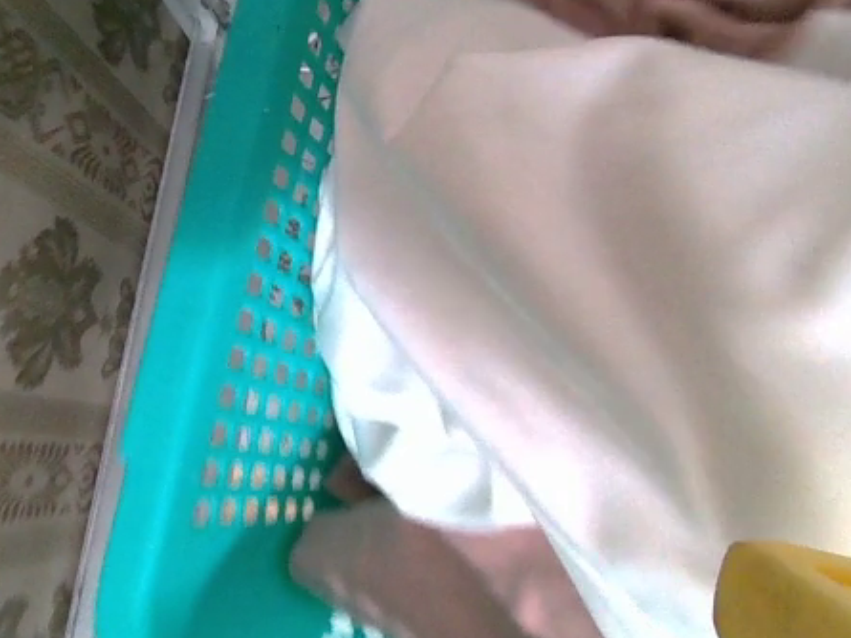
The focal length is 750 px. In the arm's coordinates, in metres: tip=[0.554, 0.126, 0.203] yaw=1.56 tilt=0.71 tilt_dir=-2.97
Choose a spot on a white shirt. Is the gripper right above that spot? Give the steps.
White shirt: at (630, 289)
Spot straight below the gripper: (414, 528)
Error right in the image ≈ 0.047 m
Error up in the image ≈ 0.045 m
Image right, in the arm's axes = (cos(yaw), sin(yaw)) = (cos(1.56), sin(1.56)) = (0.011, 1.000)
Image up, in the arm's axes = (-sin(yaw), cos(yaw)) = (-1.000, 0.011)
Move = error right × image right + error up × image up = 0.047 × (0.011, 1.000) + 0.045 × (-1.000, 0.011) = (-0.044, 0.047) m
Goal = tip + move = (0.554, 0.126) + (-0.044, 0.047) = (0.510, 0.173) m
Length of the move = √((-0.044)² + 0.047²) = 0.064 m
Lined up (within 0.02 m)? 0.064 ≥ 0.02, so no
